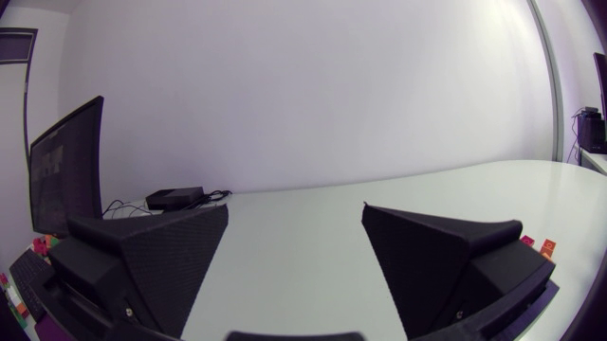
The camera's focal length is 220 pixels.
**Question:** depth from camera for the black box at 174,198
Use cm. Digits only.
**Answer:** 70.8

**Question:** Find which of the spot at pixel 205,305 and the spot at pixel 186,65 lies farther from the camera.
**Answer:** spot at pixel 186,65

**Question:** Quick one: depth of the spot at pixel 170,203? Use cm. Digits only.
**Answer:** 71.0

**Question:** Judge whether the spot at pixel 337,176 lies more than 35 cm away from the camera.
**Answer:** yes

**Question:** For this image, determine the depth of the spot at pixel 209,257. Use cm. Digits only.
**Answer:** 8.3

